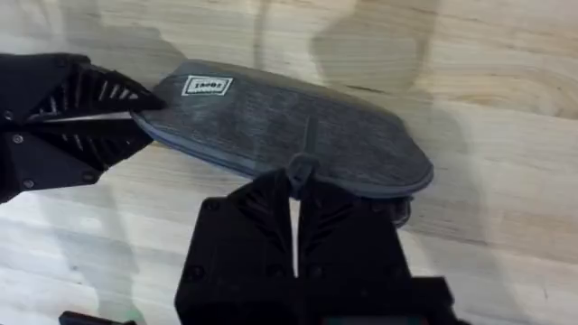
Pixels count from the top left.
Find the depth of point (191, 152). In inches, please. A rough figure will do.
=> 9 in
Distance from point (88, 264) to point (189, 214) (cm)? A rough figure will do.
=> 18 cm
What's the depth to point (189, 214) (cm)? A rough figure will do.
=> 37 cm
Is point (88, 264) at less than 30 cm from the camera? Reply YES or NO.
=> NO
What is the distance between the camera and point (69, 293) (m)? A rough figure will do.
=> 0.46 m
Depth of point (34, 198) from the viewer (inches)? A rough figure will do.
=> 16 in
